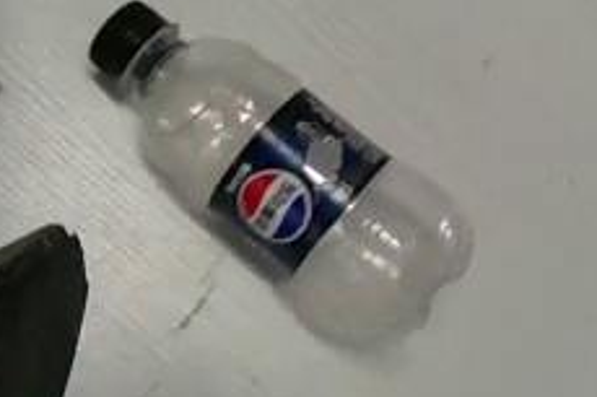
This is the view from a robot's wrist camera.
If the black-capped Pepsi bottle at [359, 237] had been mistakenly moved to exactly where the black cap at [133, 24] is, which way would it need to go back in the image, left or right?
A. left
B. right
B.
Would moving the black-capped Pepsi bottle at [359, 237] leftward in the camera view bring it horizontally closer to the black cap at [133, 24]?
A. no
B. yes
B.
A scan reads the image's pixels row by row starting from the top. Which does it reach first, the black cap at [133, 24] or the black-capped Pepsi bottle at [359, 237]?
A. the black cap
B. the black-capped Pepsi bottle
A.
